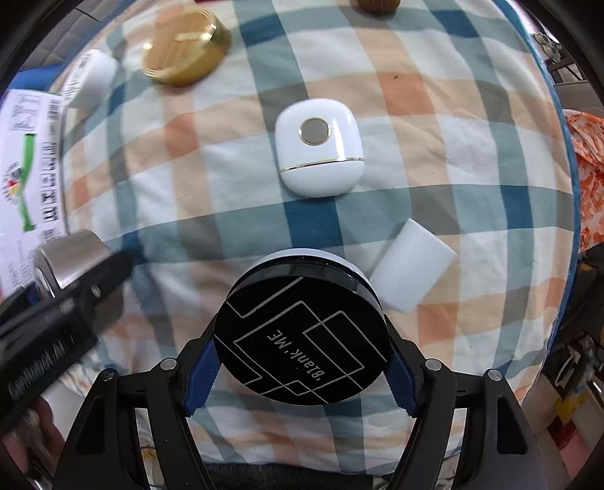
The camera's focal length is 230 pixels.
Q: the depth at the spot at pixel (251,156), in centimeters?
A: ~13.1 centimeters
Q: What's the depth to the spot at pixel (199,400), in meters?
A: ~0.069 meters
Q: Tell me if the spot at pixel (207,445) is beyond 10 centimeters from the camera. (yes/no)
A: yes
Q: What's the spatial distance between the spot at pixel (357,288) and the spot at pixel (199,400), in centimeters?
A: ~7.5 centimeters
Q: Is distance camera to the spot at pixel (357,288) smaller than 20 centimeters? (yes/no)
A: yes
